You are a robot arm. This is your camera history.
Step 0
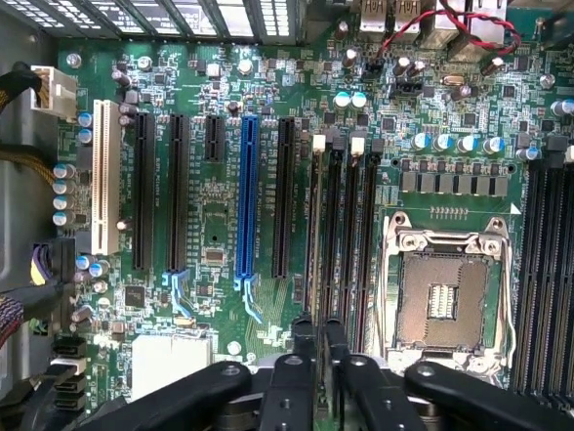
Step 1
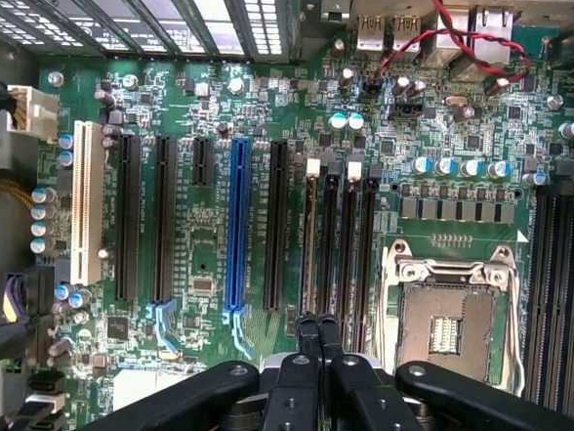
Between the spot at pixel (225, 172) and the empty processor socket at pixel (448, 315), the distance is 0.144 metres.
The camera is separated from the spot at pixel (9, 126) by 0.187 metres.
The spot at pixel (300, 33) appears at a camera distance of 0.192 metres.
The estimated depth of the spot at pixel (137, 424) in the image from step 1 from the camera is 0.077 metres.
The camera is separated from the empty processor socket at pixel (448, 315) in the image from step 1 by 0.207 metres.
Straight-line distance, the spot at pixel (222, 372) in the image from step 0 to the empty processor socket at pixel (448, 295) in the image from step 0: 0.165 metres.
